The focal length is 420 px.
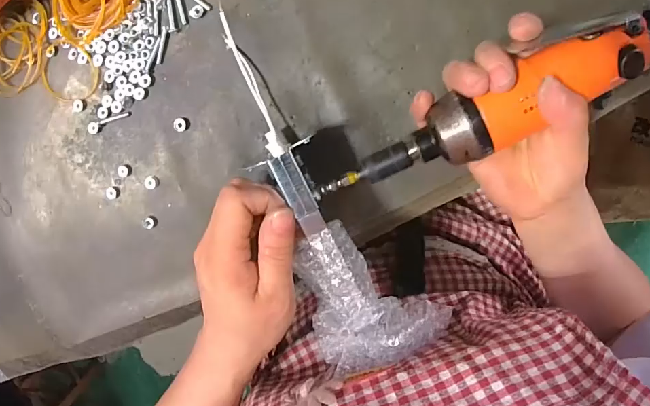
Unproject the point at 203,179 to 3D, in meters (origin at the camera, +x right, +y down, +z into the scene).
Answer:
(-0.084, -0.014, 0.279)

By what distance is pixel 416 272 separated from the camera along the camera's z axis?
33.5 centimetres

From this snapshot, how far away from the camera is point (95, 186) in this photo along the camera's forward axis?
28.3 cm

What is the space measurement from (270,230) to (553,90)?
16.1 cm

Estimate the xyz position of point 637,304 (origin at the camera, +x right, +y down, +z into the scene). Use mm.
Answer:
(247, 94, 260)

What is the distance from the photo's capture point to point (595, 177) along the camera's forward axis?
0.886 m

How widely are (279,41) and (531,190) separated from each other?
18.6 cm

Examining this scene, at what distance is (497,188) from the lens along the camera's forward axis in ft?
0.764

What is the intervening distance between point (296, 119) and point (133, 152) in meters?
0.122

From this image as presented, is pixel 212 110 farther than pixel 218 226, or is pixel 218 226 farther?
pixel 212 110

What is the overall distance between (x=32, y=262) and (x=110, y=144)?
0.451 ft

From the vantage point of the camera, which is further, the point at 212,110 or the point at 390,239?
the point at 390,239

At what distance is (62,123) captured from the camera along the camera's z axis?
10.77 inches

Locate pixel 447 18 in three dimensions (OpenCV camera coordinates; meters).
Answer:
(0.085, -0.125, 0.257)

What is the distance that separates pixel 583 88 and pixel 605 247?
0.442ft

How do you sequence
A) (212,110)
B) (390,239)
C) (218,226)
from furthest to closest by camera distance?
1. (390,239)
2. (212,110)
3. (218,226)

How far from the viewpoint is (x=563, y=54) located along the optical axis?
0.177 m

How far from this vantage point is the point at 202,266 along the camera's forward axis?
232mm

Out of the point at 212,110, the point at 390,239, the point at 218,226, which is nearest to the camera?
the point at 218,226

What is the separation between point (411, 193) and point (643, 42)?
18.2 cm

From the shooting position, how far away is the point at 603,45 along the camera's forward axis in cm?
17.1

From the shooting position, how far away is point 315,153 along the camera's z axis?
326mm
